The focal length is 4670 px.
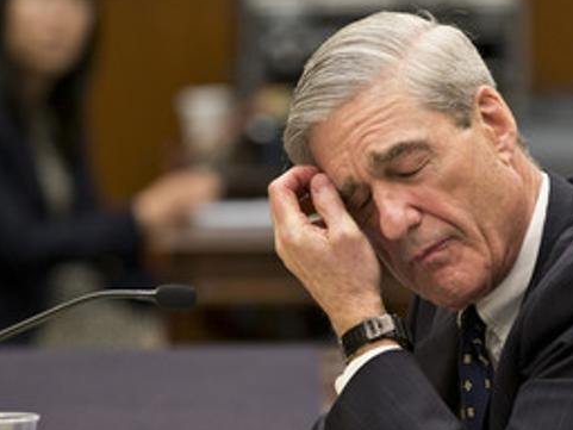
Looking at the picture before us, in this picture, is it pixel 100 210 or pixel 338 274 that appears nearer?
pixel 338 274

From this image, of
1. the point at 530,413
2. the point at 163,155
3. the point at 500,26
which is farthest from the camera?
the point at 163,155

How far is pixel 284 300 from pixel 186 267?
0.24 m

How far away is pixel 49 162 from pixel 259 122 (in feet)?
4.34

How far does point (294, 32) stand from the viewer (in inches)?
495

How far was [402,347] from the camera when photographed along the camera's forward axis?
14.1ft

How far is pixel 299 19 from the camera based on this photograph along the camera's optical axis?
12.6 meters

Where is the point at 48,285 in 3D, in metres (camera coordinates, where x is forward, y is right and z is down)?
(10.25, -0.52, 0.15)

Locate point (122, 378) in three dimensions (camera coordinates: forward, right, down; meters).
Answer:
(6.61, -0.23, 0.23)

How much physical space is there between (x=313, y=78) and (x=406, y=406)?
40 centimetres

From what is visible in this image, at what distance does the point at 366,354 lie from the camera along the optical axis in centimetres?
426

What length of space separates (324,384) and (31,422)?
2084 millimetres

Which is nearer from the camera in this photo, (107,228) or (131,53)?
(107,228)

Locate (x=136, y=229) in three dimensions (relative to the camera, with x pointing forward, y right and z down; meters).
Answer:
(10.07, -0.32, 0.03)

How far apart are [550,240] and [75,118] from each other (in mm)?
6171

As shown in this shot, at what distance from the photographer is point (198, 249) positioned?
984 cm

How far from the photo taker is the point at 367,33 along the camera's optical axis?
4.36m

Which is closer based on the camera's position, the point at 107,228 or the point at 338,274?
the point at 338,274

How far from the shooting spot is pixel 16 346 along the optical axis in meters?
9.58

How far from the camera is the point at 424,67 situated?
4.32 meters

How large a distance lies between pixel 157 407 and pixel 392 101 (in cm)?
175

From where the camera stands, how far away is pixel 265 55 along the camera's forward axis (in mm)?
12568

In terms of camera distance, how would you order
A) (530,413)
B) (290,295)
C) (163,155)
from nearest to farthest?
(530,413) < (290,295) < (163,155)
